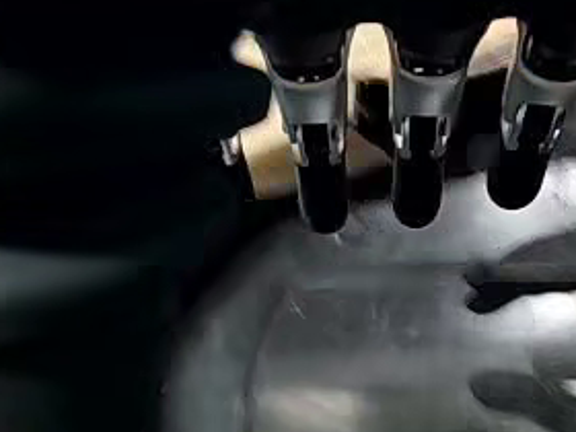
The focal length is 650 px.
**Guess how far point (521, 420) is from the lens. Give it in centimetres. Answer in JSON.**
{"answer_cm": 14.2}

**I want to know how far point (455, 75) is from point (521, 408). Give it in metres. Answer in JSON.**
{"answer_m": 0.077}

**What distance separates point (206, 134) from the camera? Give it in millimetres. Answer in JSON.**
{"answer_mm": 63}

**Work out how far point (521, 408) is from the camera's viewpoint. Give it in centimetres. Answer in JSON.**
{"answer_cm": 14.4}

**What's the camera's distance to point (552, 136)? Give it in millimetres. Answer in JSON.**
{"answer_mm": 122}

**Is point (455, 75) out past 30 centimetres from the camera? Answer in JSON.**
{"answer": false}

